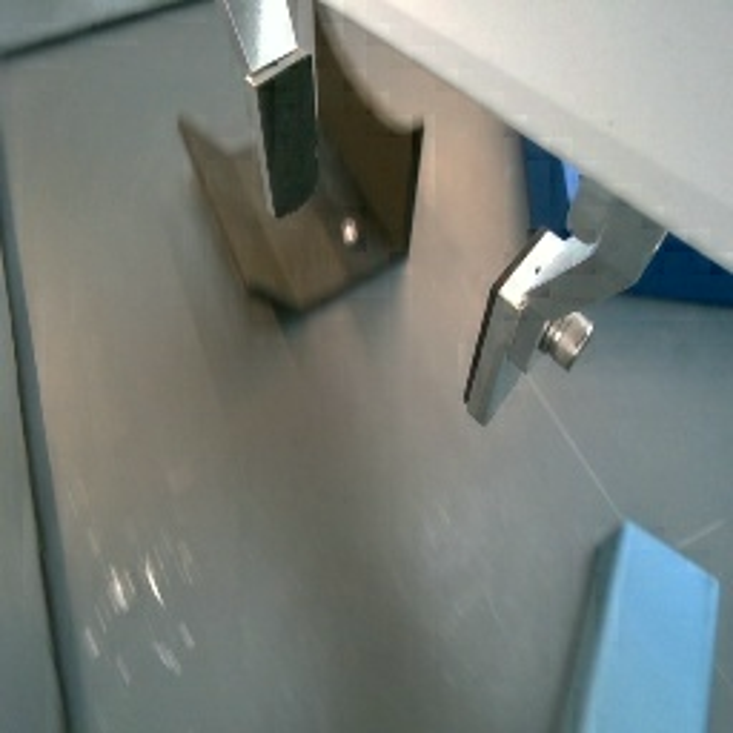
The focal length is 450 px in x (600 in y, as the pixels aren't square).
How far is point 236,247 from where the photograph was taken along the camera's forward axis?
0.783 ft

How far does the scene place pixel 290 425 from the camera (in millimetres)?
238

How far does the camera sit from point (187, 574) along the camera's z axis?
8.08 inches

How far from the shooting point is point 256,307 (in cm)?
26.9

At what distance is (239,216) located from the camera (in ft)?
0.870

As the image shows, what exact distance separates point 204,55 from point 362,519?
33.0 centimetres

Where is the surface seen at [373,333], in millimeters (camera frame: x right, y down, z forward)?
(9, -14, 263)

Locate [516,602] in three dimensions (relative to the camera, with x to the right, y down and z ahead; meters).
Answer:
(0.073, 0.081, 0.203)

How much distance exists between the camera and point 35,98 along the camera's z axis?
349 mm

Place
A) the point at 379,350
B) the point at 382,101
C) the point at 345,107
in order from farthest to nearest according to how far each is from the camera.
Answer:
the point at 382,101 > the point at 345,107 > the point at 379,350

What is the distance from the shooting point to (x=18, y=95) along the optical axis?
1.151ft

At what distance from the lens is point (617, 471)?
23.1 cm

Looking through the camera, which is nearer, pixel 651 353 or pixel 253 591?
pixel 253 591

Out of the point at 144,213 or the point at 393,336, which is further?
the point at 144,213

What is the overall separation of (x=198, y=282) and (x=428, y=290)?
5.60 inches

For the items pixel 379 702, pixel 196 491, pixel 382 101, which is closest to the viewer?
pixel 379 702

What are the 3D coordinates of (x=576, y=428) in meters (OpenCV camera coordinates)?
(0.118, 0.025, 0.240)

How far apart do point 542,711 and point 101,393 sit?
245 millimetres

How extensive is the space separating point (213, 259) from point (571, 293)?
0.236m

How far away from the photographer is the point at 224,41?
0.388 meters

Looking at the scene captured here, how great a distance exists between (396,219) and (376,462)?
11.3cm

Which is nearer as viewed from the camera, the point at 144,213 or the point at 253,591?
the point at 253,591
